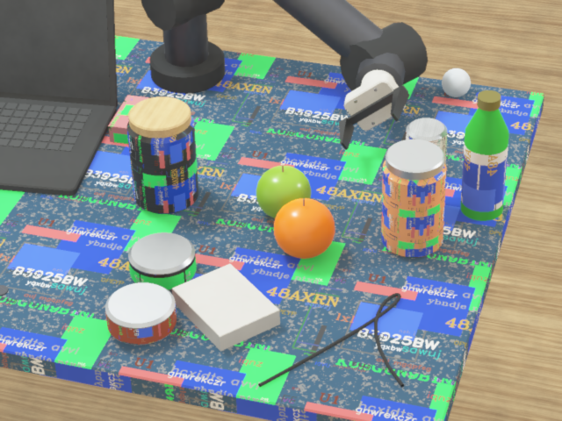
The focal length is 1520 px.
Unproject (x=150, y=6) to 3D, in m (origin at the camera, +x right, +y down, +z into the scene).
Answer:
(-0.193, -0.302, 2.247)

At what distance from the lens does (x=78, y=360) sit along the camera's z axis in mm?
1812

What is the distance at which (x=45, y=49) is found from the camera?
7.315 ft

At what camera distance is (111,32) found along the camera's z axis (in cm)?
220.0

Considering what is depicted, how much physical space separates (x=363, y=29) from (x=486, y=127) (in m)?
0.32

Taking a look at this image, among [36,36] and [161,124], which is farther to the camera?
[36,36]

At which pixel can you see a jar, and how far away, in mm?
(162, 155), 1984 mm

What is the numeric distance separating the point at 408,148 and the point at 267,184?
0.20 metres

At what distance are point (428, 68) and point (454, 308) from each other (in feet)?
6.51

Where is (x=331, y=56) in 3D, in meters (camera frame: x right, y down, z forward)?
(0.128, -0.391, 3.854)

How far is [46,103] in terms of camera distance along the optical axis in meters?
2.26

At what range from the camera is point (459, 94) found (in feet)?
7.38

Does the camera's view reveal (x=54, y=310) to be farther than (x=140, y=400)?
No

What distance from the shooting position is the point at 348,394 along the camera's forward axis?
1.75m

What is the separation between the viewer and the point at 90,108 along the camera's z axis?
2245 millimetres

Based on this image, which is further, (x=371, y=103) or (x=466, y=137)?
(x=371, y=103)

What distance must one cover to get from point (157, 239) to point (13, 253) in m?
0.20

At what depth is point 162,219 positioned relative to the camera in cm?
203.8
